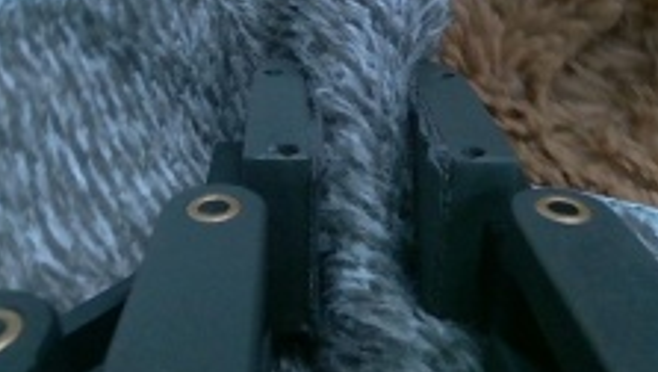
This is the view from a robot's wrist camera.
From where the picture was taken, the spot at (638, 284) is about 6.5 cm away.
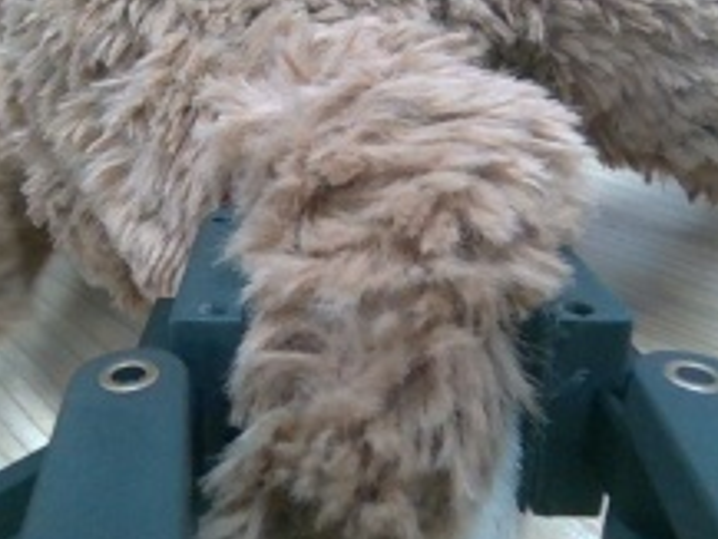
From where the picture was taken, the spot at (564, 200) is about 7.6 cm away.
